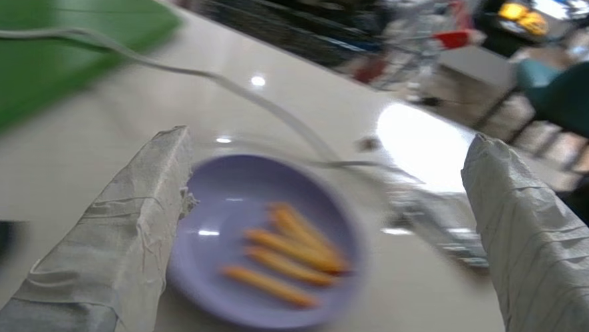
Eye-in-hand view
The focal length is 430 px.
Looking at the surface at (373,18) and the surface at (455,231), what sits nearer the lens is the surface at (455,231).
For the surface at (451,212) versus the surface at (415,54), the deeper object is the surface at (415,54).
The camera is separated from the surface at (45,125) by 43.1 centimeters.
Along the camera's viewing axis, the surface at (523,81) is 176.5 centimeters out.
